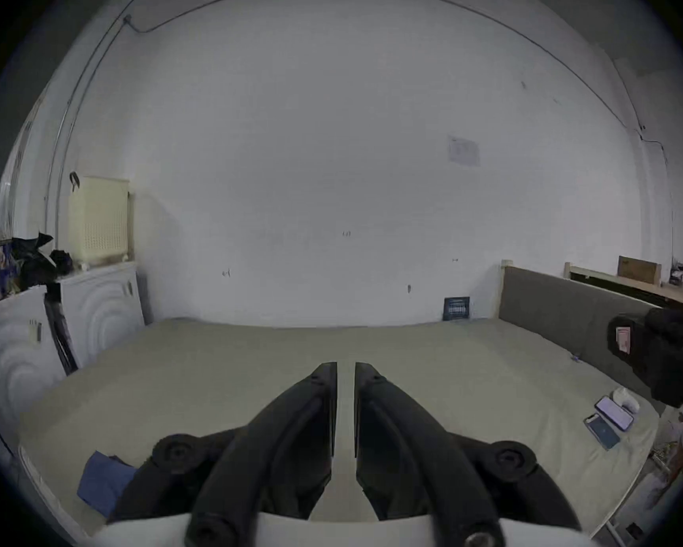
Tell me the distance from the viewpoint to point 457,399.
0.519 m
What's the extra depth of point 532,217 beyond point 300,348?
0.210 m
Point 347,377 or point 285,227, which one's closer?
point 347,377
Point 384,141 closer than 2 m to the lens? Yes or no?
yes
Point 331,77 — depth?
0.938 m
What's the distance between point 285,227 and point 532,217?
1.531 m
